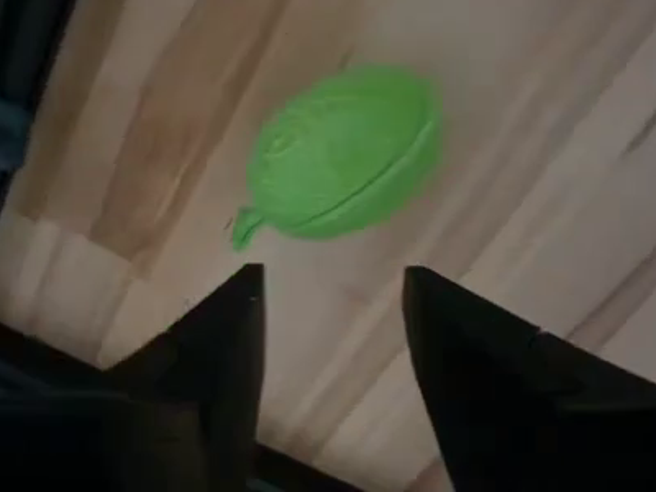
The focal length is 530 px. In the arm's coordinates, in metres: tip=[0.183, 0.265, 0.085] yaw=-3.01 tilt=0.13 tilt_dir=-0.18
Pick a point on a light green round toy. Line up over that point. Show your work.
Light green round toy: pixel (348, 146)
Where the gripper would land: (345, 206)
Gap right in the picture ~ 0.000 m
Gap up in the picture ~ 0.018 m
Picture right, in the arm's axes = (cos(yaw), sin(yaw)) = (cos(-3.01), sin(-3.01)) = (-0.991, -0.131)
Picture up, in the arm's axes = (-sin(yaw), cos(yaw)) = (0.131, -0.991)
Move = gap right * picture right + gap up * picture up = 0.000 * (-0.991, -0.131) + 0.018 * (0.131, -0.991) = (0.002, -0.018) m
Goal = tip + move = (0.183, 0.265) + (0.002, -0.018) = (0.185, 0.247) m
Distance to move = sqrt(0.002**2 + (-0.018)**2) = 0.018 m
Lined up to begin with (within 0.02 m)? 0.018 < 0.02, so yes
